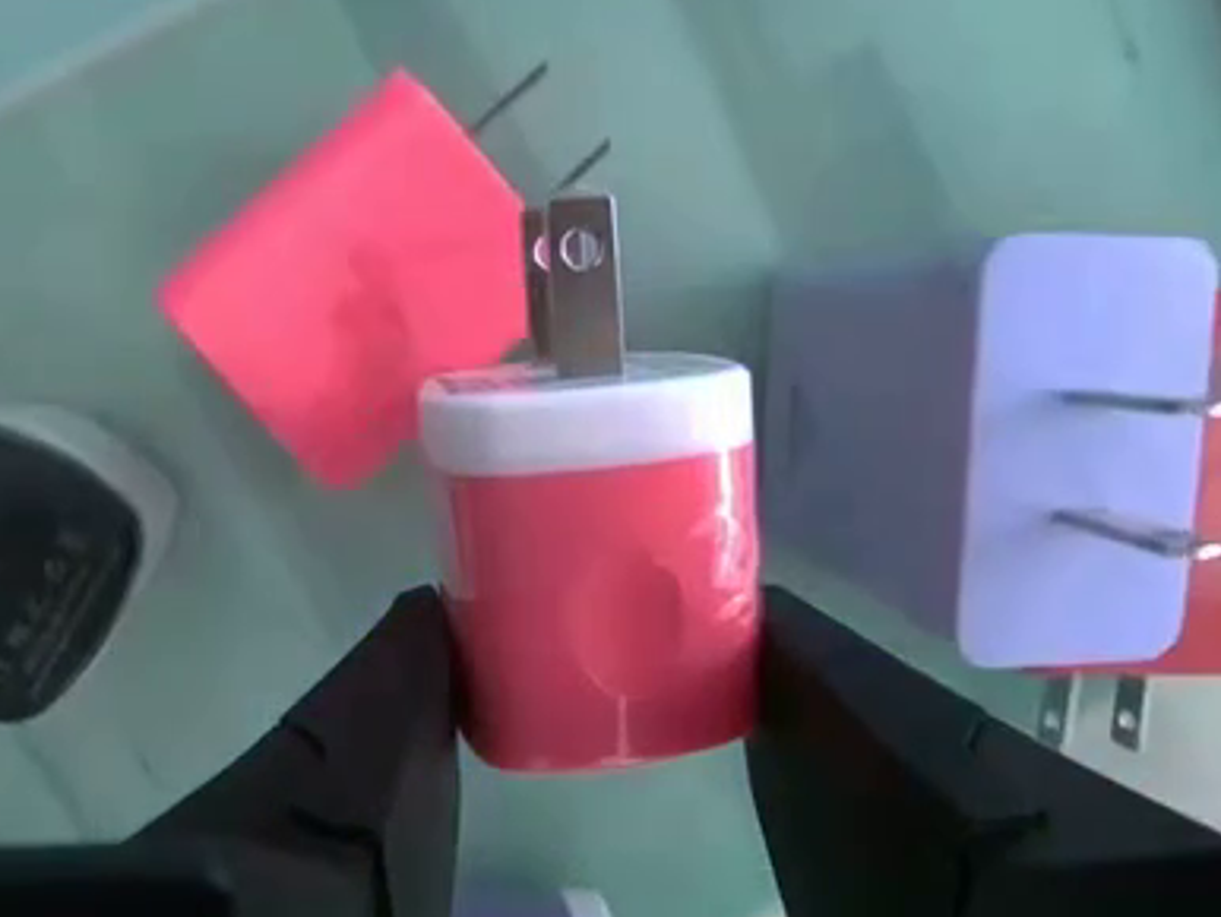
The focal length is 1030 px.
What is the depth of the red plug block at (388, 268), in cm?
11.1
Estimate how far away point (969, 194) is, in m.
0.158
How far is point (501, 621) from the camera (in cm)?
8.9
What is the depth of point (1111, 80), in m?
0.159
